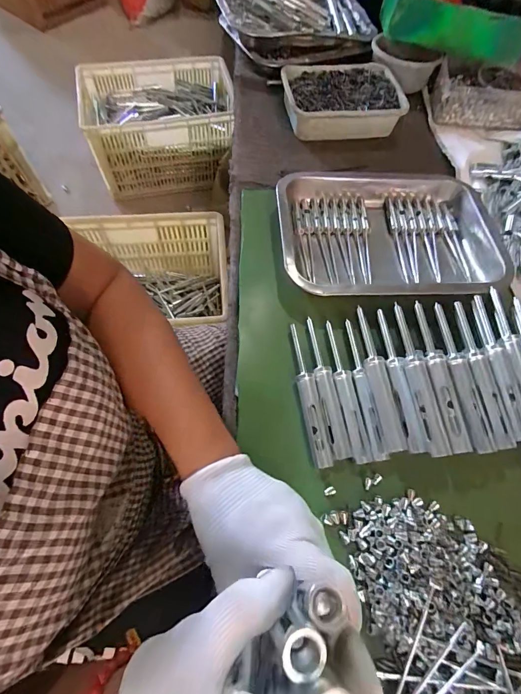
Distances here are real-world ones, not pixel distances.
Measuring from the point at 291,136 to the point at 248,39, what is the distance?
0.182 metres

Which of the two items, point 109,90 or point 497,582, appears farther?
point 109,90

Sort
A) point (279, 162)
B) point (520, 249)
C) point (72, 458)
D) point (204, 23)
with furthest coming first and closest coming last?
1. point (204, 23)
2. point (279, 162)
3. point (520, 249)
4. point (72, 458)

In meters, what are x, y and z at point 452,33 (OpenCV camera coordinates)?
(0.328, -0.537, 0.600)

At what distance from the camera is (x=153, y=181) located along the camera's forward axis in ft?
3.712

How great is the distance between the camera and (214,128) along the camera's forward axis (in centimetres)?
106.2

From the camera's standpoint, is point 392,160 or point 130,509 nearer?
point 130,509

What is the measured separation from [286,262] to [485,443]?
9.92 inches

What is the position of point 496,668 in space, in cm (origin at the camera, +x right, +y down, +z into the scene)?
(17.7, 24.1, 25.9)

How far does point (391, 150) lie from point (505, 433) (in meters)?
0.461

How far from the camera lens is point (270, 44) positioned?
559 mm

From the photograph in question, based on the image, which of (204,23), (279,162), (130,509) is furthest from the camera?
(204,23)

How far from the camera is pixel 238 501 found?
0.244m

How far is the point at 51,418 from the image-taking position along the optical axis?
0.707 ft

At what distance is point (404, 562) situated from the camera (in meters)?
0.284

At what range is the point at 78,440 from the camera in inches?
9.00

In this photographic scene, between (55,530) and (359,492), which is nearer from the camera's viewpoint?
(55,530)

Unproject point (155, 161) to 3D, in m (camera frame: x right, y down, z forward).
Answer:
(-0.320, -0.569, 1.072)

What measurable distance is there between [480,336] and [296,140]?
38.6cm

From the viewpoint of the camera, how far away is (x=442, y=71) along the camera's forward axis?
0.579m

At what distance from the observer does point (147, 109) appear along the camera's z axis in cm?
109.5

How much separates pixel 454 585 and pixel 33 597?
0.299m

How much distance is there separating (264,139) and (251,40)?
0.174 meters
